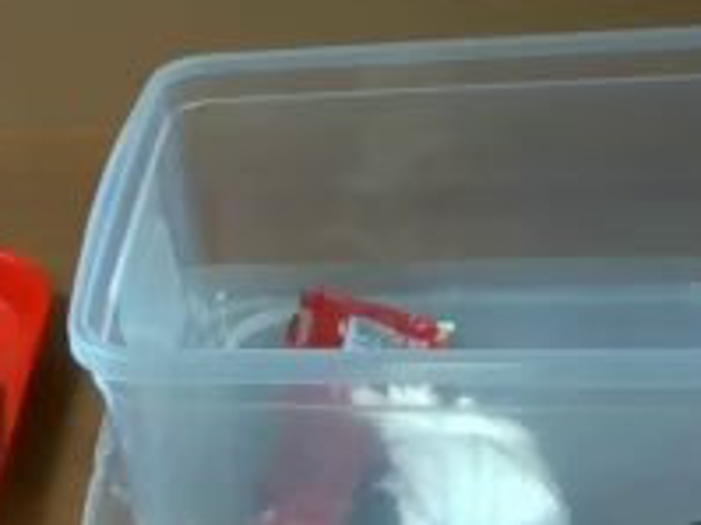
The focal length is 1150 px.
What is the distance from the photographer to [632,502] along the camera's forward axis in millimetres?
280

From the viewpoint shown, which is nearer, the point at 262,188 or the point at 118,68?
the point at 262,188

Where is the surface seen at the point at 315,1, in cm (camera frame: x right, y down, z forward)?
(-1.9, -13.4, 58.8)

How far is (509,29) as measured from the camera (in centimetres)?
60.3

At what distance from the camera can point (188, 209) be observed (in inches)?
15.92

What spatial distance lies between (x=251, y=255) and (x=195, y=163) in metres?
0.049

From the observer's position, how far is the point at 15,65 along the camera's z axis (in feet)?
1.952

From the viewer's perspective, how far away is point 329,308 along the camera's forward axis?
0.422 metres

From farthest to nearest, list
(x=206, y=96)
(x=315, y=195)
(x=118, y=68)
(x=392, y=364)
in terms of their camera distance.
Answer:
(x=118, y=68), (x=315, y=195), (x=206, y=96), (x=392, y=364)

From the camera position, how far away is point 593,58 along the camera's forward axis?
405 mm

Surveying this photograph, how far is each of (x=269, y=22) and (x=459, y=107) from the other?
0.210 m

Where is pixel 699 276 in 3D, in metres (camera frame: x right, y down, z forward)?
(0.123, 0.004, 0.451)

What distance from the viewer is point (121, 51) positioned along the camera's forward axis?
1.950 feet

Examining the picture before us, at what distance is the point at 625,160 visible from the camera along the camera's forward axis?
425mm

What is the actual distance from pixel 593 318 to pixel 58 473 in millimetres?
198

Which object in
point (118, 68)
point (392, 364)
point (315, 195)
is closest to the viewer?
point (392, 364)

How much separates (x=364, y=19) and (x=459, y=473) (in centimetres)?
35.8

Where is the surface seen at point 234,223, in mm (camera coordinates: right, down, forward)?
(-44, -15, 430)

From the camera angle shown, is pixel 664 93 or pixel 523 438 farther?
pixel 664 93

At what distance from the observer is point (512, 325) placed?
435 mm

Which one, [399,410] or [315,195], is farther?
[315,195]

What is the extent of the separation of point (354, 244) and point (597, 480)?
0.180 metres

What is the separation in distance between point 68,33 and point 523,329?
296 mm
